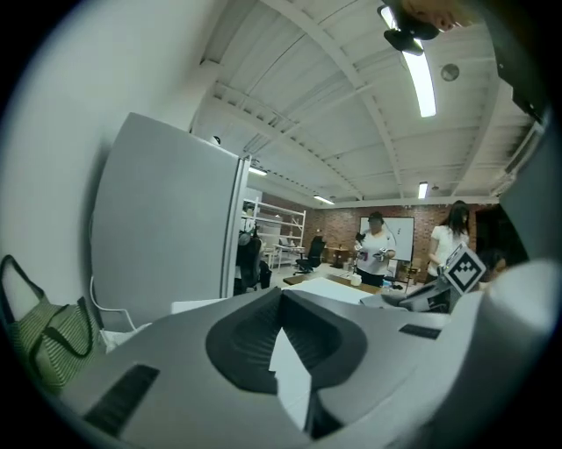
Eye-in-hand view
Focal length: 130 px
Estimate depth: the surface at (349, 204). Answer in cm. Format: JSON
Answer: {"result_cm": 530.9}
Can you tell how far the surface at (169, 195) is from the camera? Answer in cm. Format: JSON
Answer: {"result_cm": 41.6}
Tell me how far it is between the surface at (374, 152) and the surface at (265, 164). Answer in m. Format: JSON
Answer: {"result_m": 2.928}
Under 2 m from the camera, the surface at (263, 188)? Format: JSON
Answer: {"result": false}
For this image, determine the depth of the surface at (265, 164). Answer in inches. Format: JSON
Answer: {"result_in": 151.2}
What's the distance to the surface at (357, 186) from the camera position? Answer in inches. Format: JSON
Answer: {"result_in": 172.3}
